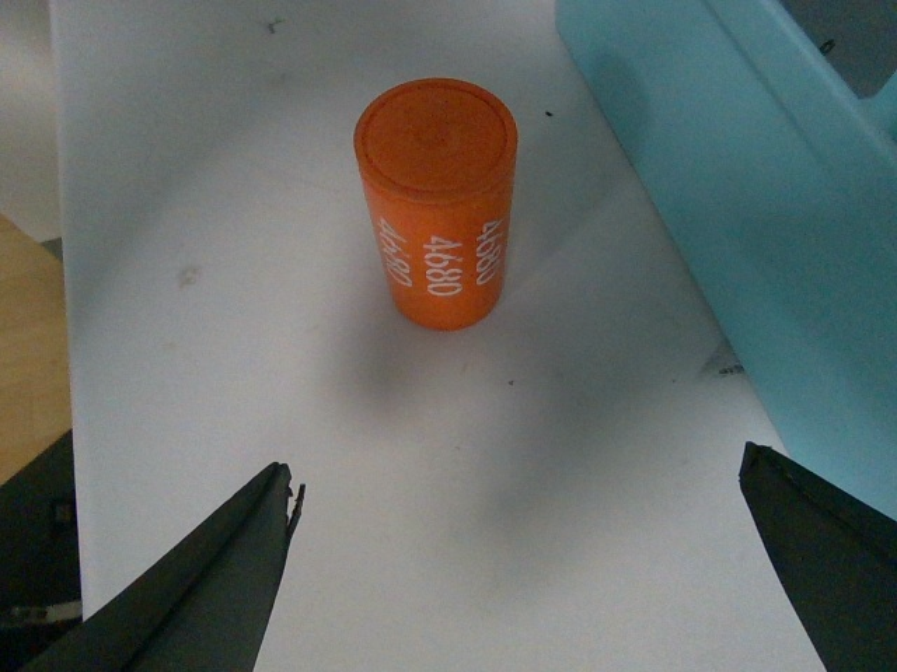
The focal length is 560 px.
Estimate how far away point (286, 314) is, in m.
0.220
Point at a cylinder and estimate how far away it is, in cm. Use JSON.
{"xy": [436, 200], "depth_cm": 14.8}
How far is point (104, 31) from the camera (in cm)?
29.4
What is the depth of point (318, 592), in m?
0.179
